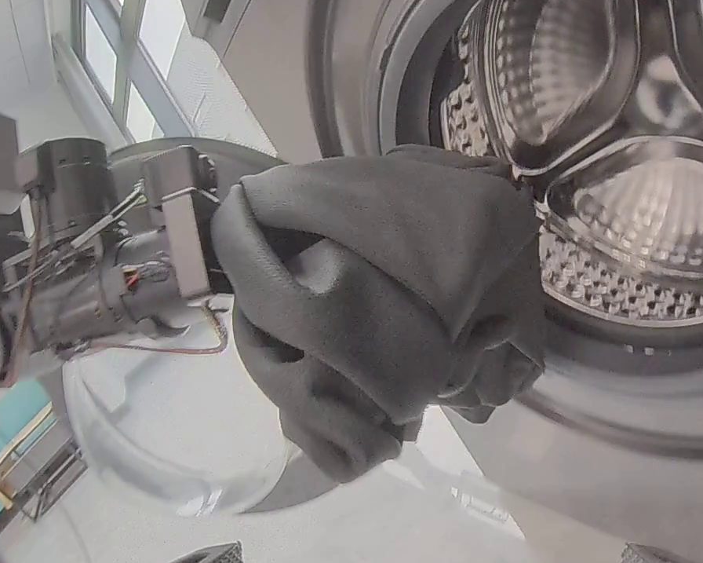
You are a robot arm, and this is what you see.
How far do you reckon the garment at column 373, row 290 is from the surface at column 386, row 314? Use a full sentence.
The estimated distance from the surface at column 386, row 314 to the garment at column 373, row 290 is 1.0 cm.
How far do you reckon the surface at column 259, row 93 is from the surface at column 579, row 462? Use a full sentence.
The estimated distance from the surface at column 579, row 462 to the surface at column 259, row 93 is 50.9 cm.
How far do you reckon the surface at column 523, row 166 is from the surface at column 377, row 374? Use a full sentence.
The estimated distance from the surface at column 377, row 374 to the surface at column 523, row 166 is 52.3 cm.
